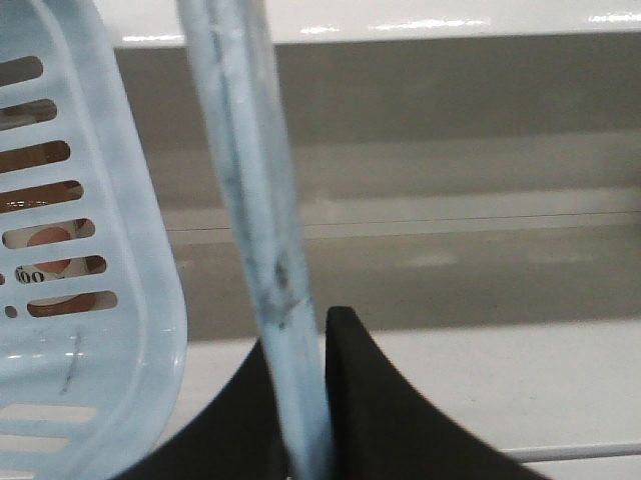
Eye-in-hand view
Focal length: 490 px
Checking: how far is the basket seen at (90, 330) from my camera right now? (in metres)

0.249 metres

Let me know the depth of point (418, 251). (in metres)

0.571 metres

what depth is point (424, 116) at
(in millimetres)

548 millimetres

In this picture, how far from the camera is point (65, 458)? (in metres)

0.219 metres

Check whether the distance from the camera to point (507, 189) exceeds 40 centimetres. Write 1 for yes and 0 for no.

1

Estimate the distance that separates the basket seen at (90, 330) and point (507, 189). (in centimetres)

53.2 centimetres

